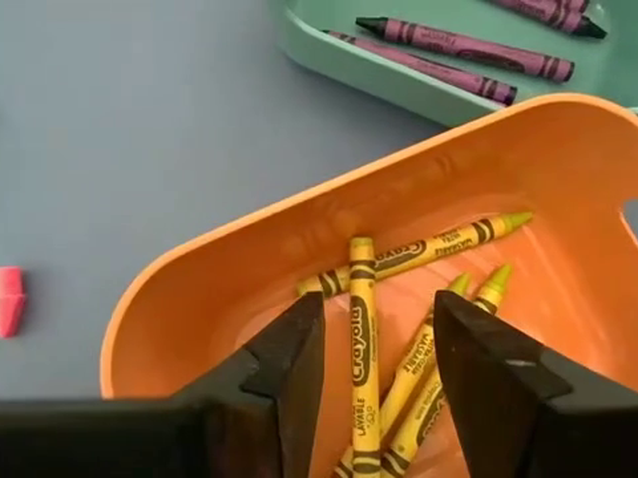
**Question:** Find the distance between the orange tray @ x=584, y=252 and the camera.
**Answer:** 0.150 meters

**Question:** Could you tell me how far apart the orange tray @ x=584, y=252 and the surface at x=1, y=452 really are?
**Answer:** 0.166 meters

**Question:** From the camera, how far is the surface at x=598, y=244?
**Answer:** 0.142 meters

**Question:** Work out how far the surface at x=394, y=163 is from the camera's viewpoint.
**Answer:** 0.113 meters

